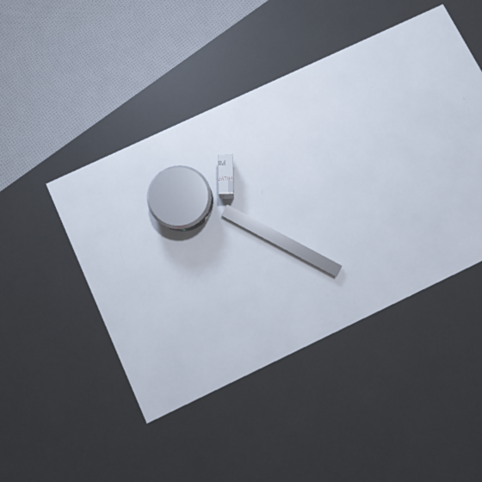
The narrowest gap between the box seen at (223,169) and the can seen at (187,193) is 0.9 cm.
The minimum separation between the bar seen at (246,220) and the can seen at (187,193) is 1.5 cm.
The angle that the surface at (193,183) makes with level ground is 0°.
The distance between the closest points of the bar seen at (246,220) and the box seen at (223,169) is 1.0 cm.
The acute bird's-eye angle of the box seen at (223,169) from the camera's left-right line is 89°.
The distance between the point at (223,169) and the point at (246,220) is 7.5 cm.
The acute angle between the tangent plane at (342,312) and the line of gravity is 90°.
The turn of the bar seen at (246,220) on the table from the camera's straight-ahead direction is 58°.
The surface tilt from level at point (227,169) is 1°.
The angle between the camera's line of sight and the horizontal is 85°.
